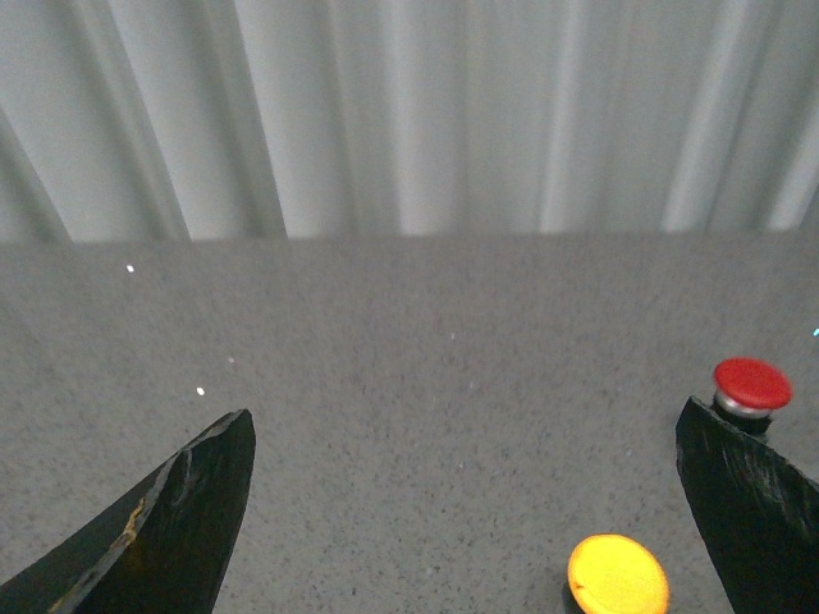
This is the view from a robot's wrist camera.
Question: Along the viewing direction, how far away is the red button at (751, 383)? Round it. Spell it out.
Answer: Twenty-eight centimetres

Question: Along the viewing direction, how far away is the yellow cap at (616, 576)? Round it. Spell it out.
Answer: Twenty centimetres

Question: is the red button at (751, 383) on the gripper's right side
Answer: Yes

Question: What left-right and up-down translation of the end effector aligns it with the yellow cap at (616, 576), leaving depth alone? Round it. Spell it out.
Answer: Seven centimetres right, then thirteen centimetres down

